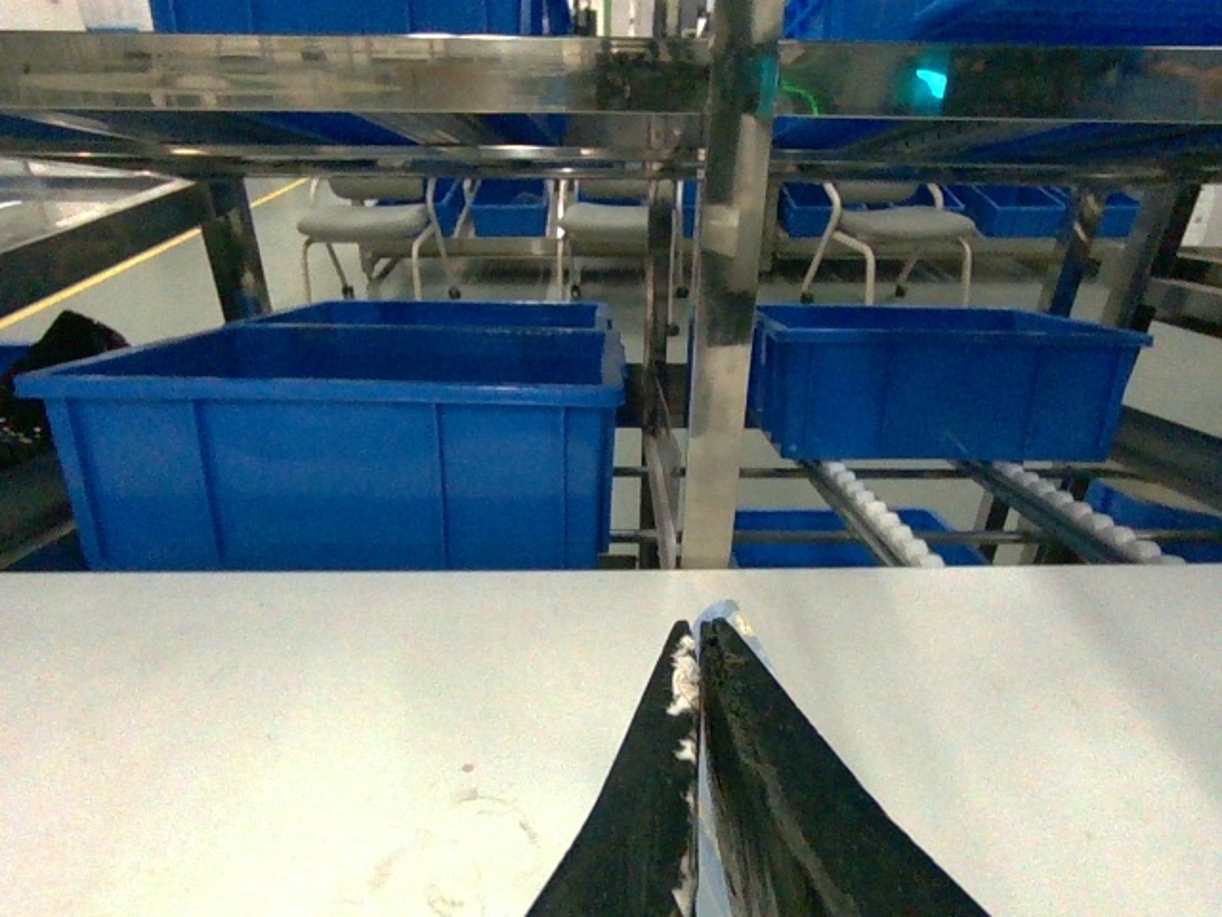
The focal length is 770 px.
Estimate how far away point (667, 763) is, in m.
0.073
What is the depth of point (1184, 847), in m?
0.383
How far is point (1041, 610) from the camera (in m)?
0.543
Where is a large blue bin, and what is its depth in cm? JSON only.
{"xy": [243, 447], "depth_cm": 60.6}
